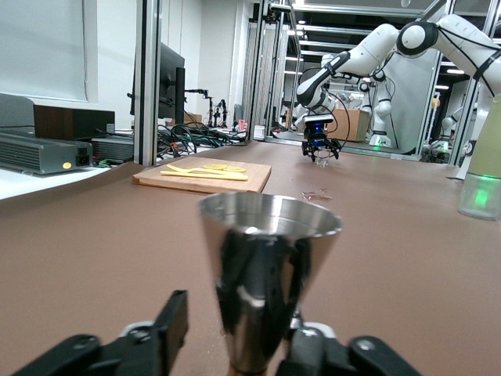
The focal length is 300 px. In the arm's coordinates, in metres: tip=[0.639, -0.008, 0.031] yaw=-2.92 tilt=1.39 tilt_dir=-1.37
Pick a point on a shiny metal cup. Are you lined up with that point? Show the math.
Shiny metal cup: at (263, 279)
Spot straight below the gripper: (234, 306)
Offset right in the image ≈ 0.008 m
Offset up in the image ≈ -0.059 m, after correcting for the viewing angle (in raw pixels, the point is above the landing spot)
Image right, in the arm's axes = (cos(yaw), sin(yaw)) = (cos(-2.92), sin(-2.92)) = (-0.976, -0.220)
Image up, in the arm's axes = (-sin(yaw), cos(yaw)) = (0.220, -0.976)
Move = offset right * image right + offset up * image up = 0.008 * (-0.976, -0.220) + (-0.059) * (0.220, -0.976) = (-0.021, 0.056) m
Target = tip + move = (0.639, -0.008) + (-0.021, 0.056) = (0.618, 0.048) m
Length of the move = sqrt((-0.021)^2 + 0.056^2) = 0.060 m
Lined up (within 0.02 m)? 0.060 >= 0.02, so no
